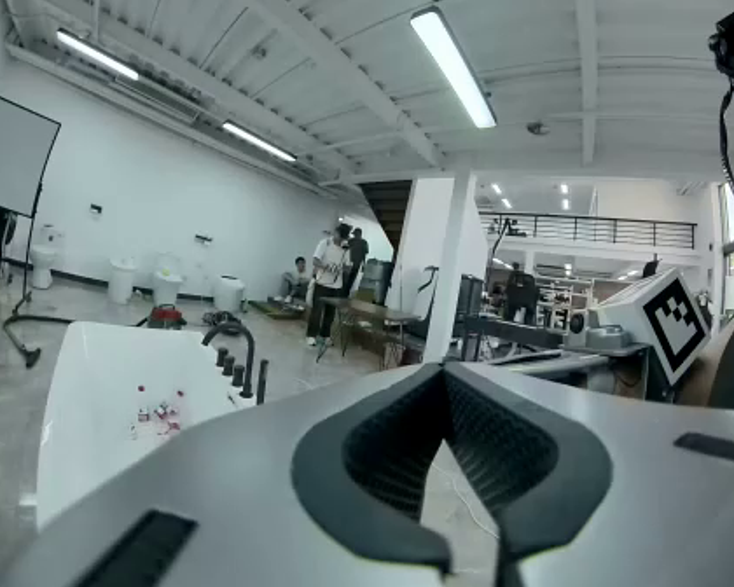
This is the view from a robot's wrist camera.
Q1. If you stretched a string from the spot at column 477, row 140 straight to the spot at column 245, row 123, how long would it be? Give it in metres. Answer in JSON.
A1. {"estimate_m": 3.60}

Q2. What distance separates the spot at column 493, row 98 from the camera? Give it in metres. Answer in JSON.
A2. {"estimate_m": 1.82}

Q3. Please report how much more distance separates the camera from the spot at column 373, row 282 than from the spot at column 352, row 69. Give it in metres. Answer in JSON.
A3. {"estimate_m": 3.44}

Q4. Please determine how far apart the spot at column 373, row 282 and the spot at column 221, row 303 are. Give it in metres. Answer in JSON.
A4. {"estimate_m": 2.76}

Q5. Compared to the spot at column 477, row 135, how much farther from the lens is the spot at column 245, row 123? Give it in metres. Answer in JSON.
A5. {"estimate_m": 1.14}

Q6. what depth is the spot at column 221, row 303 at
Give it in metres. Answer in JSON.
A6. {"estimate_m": 4.50}

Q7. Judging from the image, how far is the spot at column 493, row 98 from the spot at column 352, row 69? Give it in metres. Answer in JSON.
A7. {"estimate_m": 1.38}

